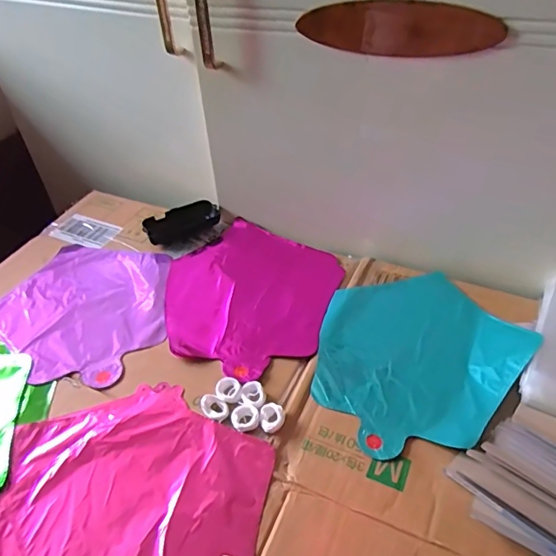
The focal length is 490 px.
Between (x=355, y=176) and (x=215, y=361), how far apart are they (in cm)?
32.3

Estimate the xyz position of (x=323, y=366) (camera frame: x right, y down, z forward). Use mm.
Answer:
(50, 98, 538)

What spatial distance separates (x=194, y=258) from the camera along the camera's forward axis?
0.694 meters

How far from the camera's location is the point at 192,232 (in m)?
0.731

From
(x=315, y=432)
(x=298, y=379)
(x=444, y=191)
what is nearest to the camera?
(x=315, y=432)

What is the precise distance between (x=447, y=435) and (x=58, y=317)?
1.573ft

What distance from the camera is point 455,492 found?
16.98 inches

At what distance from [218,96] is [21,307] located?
380 mm

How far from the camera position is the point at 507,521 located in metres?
0.411

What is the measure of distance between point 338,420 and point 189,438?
15.0 cm

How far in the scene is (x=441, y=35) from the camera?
1.598 feet

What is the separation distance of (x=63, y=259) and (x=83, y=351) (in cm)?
19.3

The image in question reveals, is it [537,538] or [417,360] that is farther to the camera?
[417,360]

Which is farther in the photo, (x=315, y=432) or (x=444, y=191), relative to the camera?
(x=444, y=191)

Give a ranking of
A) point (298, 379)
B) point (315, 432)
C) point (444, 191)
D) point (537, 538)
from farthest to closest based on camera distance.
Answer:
point (444, 191)
point (298, 379)
point (315, 432)
point (537, 538)

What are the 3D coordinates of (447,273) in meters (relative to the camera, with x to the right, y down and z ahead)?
(0.230, -0.005, 0.683)

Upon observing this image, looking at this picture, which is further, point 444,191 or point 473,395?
point 444,191

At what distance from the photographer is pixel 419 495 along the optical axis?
43.1 cm

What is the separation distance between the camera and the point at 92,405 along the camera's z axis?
50.8 cm

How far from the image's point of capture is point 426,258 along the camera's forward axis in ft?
2.273

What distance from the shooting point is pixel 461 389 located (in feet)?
1.682

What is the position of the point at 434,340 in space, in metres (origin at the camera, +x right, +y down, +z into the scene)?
(0.177, 0.072, 0.564)

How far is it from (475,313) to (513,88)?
0.310m
